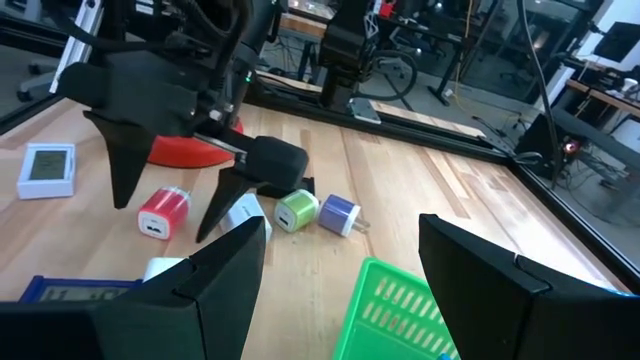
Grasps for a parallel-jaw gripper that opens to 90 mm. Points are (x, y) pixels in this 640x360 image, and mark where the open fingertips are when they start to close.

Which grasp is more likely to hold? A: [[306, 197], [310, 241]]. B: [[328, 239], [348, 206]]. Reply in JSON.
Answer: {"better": "B", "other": "slips"}

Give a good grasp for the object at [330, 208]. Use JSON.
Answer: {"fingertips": [[323, 200], [332, 244]]}

